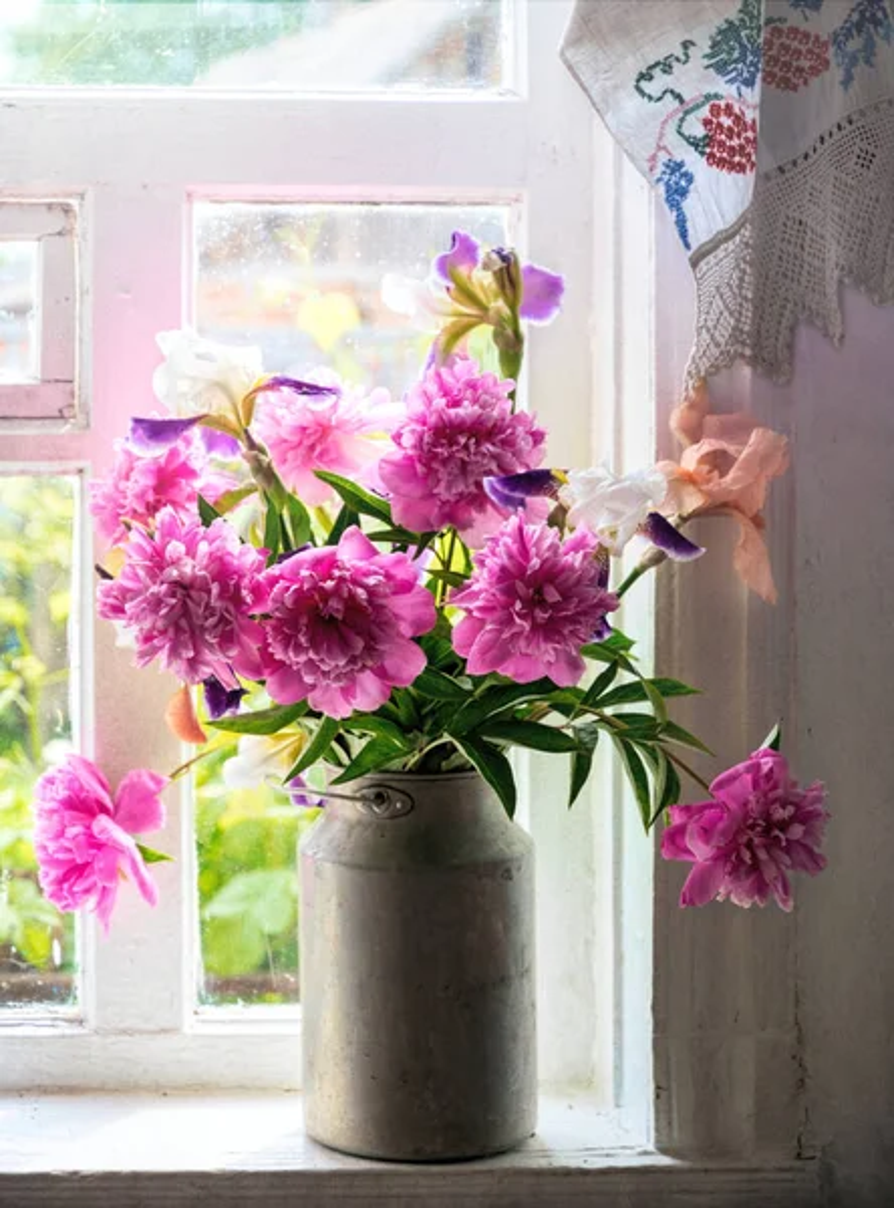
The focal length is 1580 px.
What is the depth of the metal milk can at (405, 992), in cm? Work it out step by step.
Edges: (414, 775), (419, 1163)
Physical size ≈ 29.5 cm
Size in the image = √((419 - 414)² + (1163 - 775)²) = 388 px
Depth = focal length · physical size / size in the image = 1580 · 29.5 / 388 = 120.1 cm
